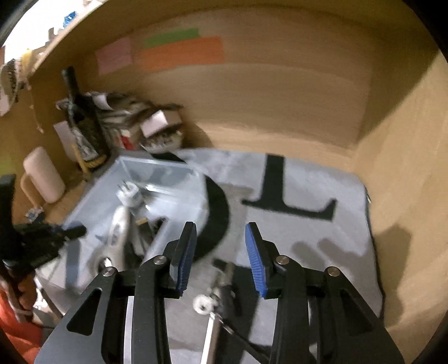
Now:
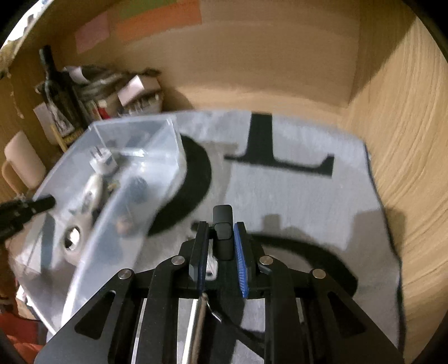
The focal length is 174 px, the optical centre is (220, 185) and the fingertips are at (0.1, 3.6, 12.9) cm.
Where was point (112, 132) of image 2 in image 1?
[138, 167]
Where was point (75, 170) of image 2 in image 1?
[102, 200]
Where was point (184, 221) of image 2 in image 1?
[207, 258]
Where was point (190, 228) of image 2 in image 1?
[212, 264]
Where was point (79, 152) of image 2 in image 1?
[107, 184]
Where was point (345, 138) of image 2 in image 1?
[348, 181]
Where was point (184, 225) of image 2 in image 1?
[207, 262]
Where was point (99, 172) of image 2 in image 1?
[126, 204]
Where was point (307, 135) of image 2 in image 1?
[314, 179]
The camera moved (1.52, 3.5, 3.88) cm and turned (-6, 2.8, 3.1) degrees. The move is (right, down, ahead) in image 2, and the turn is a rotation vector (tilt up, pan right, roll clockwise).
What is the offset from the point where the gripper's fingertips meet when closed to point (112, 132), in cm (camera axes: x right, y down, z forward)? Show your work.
Same point in image 1: (138, 167)
Lens distortion: too large to triangulate
Depth by eye ≈ 22.3 cm
Right of the camera ≈ -16.9 cm
Down from the camera ≈ -8.4 cm
Offset = (right, down, depth) − fingertips = (-16.9, -8.4, 22.3) − (0.1, 3.6, 12.9) = (-17.0, -12.0, 9.4) cm
Between the fingers? no
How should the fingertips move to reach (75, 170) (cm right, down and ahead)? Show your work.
Same point in image 1: (102, 200)
Lens distortion: too large to triangulate
Depth by eye ≈ 19.5 cm
Right of the camera ≈ -22.2 cm
Down from the camera ≈ -2.3 cm
Offset = (right, down, depth) − fingertips = (-22.2, -2.3, 19.5) − (0.1, 3.6, 12.9) = (-22.3, -5.9, 6.6) cm
Between the fingers? no
